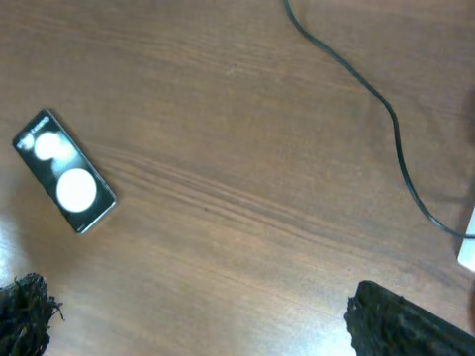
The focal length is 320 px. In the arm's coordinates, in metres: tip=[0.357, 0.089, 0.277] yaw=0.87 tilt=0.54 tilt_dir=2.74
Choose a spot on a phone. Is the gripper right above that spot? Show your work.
Phone: pixel (77, 188)
Where the gripper would land: (246, 228)
Offset right in the image ≈ -0.218 m
Offset up in the image ≈ 0.048 m
Image right, in the arm's axes = (cos(yaw), sin(yaw)) = (cos(0.87), sin(0.87)) = (0.645, 0.764)
Image up, in the arm's axes = (-sin(yaw), cos(yaw)) = (-0.764, 0.645)
Move = offset right × image right + offset up × image up = -0.218 × (0.645, 0.764) + 0.048 × (-0.764, 0.645) = (-0.177, -0.136) m
Target = tip + move = (0.357, 0.089) + (-0.177, -0.136) = (0.180, -0.047) m
Length of the move = √((-0.177)² + (-0.136)²) = 0.223 m
Lined up (within 0.02 m)? 0.223 ≥ 0.02, so no
